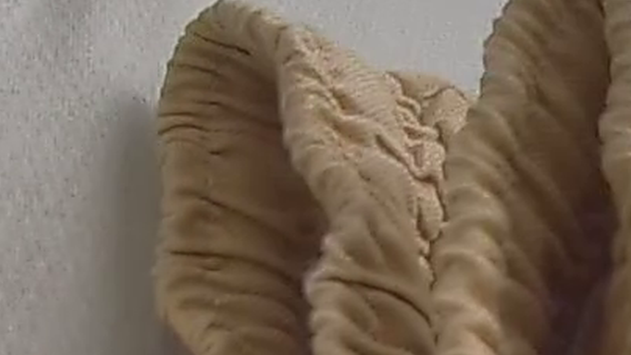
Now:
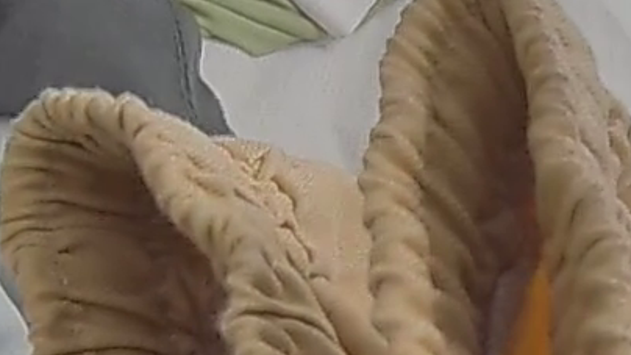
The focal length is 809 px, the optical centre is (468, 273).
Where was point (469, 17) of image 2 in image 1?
moved
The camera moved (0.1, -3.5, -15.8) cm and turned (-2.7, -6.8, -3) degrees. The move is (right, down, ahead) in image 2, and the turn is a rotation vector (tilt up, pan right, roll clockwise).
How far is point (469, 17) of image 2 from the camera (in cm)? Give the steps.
In image 1: it moved, so can't triangulate
Depth ≈ 8.3 cm
